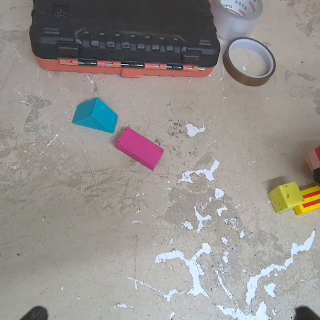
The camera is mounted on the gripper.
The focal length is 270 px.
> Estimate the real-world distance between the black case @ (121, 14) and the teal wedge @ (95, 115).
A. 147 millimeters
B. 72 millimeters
A. 147 millimeters
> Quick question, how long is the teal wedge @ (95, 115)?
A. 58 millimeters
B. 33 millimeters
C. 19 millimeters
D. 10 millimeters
A. 58 millimeters
